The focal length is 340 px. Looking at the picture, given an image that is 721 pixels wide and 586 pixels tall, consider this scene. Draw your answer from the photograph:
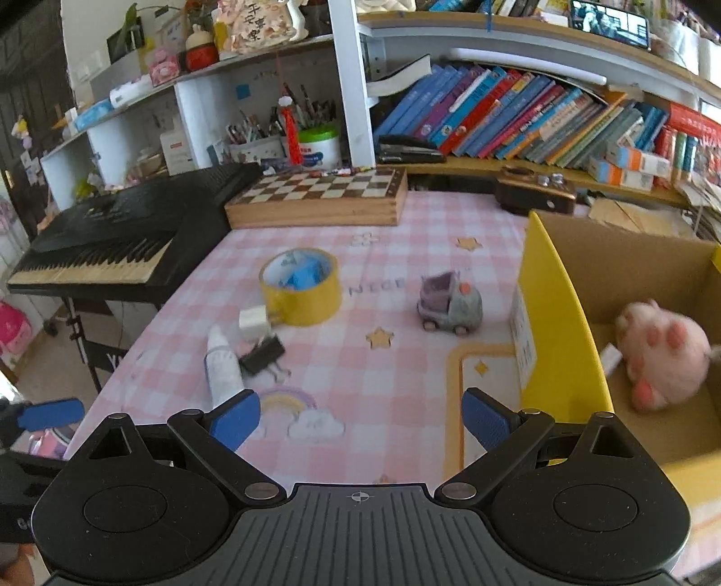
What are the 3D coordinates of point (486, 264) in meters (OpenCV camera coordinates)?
(0.150, -0.058, 0.387)

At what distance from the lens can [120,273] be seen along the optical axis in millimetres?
465

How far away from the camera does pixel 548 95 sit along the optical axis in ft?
1.526

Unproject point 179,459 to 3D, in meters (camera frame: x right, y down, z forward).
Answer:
(-0.049, 0.040, 0.075)

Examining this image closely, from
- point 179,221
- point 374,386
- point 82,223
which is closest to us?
point 374,386

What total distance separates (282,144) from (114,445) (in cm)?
80.9

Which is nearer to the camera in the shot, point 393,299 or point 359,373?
point 359,373

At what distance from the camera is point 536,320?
0.723 feet

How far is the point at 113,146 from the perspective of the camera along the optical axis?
0.740 m

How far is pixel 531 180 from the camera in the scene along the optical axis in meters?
0.450

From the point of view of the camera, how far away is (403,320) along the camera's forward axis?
33.1cm

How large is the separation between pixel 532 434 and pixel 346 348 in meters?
0.244

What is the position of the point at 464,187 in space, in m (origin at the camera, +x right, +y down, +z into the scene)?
(0.190, -0.231, 0.576)

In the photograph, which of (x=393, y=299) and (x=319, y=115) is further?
(x=319, y=115)

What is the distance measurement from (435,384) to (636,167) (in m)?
0.605

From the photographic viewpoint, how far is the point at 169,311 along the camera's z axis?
38.6 centimetres

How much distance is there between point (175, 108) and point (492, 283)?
1.037 meters

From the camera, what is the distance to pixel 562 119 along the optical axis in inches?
19.18

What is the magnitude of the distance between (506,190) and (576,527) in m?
0.517

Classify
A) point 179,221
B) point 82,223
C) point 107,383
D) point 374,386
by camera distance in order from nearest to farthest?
1. point 374,386
2. point 107,383
3. point 179,221
4. point 82,223

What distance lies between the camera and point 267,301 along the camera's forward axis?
33.6cm

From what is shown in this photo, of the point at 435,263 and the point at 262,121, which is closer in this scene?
the point at 435,263

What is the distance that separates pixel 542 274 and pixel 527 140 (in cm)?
48.9
